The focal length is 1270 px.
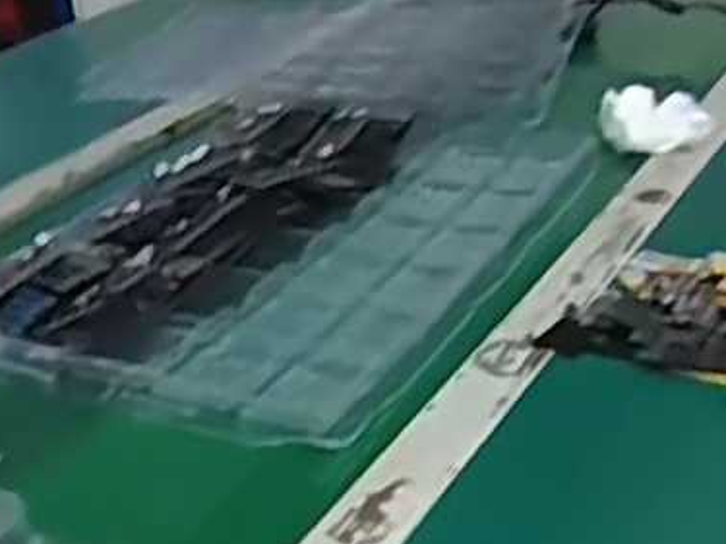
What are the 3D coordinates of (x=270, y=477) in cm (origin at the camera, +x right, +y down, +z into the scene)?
(-4.9, 10.8, 67.0)

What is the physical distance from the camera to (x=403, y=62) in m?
1.223

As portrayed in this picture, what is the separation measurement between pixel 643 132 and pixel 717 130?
0.056 meters

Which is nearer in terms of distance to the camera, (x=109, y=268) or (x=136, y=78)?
(x=109, y=268)

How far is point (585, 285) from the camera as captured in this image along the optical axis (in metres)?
0.801

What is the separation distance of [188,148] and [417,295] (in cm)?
29.9

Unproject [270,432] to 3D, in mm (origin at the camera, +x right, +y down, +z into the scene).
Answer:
(-49, 84, 666)

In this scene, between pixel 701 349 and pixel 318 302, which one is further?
pixel 318 302

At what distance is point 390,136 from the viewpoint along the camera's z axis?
104.1cm

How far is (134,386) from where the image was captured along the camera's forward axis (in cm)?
70.4

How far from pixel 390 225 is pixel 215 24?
0.586m

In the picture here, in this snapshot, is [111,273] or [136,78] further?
[136,78]

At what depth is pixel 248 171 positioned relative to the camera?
3.220ft

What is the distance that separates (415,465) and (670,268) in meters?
0.255

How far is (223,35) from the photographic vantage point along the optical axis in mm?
1368

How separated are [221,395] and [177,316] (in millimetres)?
98

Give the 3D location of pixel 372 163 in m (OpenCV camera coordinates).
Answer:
(0.007, -0.084, 0.990)

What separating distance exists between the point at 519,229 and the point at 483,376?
0.212m

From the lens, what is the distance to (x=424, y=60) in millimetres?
1226

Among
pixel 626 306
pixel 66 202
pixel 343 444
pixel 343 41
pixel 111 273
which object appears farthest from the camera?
pixel 343 41

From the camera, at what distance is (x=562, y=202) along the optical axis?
948mm

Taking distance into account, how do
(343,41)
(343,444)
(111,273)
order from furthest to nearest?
(343,41), (111,273), (343,444)

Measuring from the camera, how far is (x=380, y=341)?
0.737 metres
